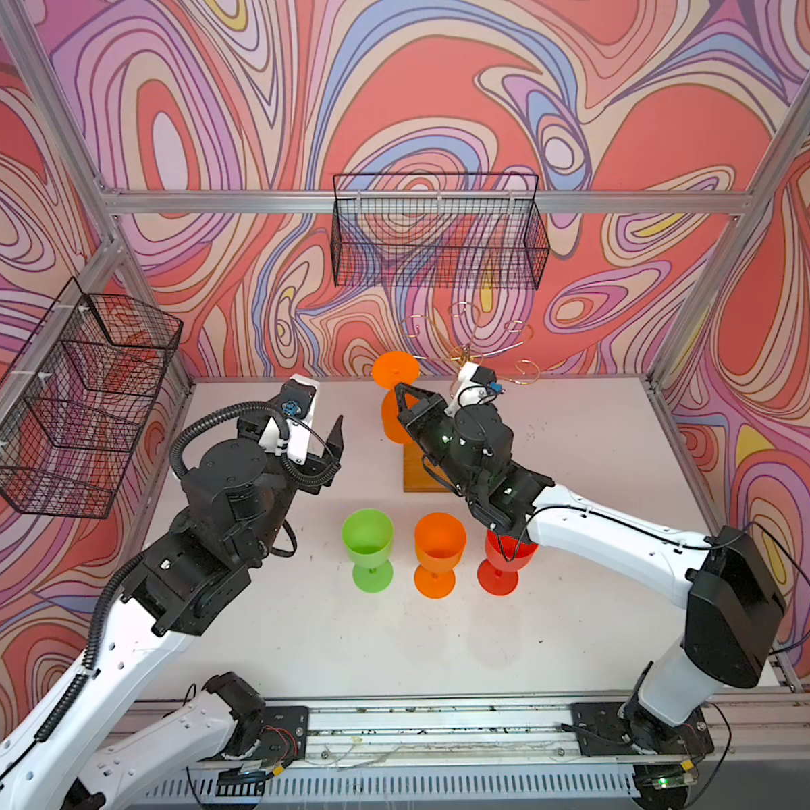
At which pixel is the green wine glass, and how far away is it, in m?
(368, 532), 0.839 m
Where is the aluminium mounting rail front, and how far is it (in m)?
(447, 755), 0.736 m
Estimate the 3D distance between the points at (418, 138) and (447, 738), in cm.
99.0
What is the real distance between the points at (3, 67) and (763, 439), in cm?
138.5
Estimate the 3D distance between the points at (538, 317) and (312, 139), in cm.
61.4
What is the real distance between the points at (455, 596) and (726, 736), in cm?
42.5
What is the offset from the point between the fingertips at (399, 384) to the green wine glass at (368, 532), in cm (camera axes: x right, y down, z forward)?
-5.2, 24.4, 8.5
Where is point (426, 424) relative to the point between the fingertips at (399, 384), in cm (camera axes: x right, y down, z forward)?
3.7, 6.2, -7.9
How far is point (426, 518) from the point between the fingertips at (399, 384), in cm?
22.3
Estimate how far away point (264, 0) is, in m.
0.732
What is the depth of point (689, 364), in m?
1.164
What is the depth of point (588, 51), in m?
0.787
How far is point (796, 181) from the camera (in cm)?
85.9
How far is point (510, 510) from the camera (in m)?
0.581
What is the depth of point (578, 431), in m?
1.143
